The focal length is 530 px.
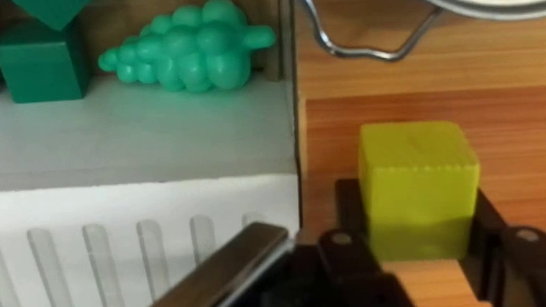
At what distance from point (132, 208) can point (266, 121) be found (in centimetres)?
6.3

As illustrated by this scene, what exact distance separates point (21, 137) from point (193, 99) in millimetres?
68

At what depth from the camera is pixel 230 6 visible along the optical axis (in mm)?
230

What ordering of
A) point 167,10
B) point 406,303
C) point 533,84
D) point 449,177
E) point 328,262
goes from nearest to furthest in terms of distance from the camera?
point 406,303 < point 328,262 < point 449,177 < point 533,84 < point 167,10

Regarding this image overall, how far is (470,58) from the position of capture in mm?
158

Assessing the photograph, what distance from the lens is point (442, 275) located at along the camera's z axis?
7.68 inches

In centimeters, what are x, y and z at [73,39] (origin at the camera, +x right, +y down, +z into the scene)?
(-8.6, -5.0, 24.1)

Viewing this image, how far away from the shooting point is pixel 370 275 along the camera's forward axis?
0.337 feet

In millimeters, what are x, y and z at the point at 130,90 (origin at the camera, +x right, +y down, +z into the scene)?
(-66, -29, 254)

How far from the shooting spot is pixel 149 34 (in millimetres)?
235

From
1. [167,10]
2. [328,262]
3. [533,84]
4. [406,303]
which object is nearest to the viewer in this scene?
[406,303]

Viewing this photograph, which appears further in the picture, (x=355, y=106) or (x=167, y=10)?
(x=167, y=10)

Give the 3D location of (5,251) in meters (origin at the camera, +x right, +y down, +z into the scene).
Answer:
(-0.091, 0.034, 0.192)

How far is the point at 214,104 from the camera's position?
0.23 meters

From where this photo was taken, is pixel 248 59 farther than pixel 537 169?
Yes

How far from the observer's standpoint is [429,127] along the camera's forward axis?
0.509 feet

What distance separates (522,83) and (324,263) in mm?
95

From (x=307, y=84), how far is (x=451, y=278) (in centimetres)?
9.7

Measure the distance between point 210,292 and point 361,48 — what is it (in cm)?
7.7

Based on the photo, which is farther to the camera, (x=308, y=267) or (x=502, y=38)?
(x=502, y=38)

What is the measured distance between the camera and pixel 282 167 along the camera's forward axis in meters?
0.18

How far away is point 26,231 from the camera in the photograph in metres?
0.19

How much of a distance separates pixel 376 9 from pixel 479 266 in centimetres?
7.8
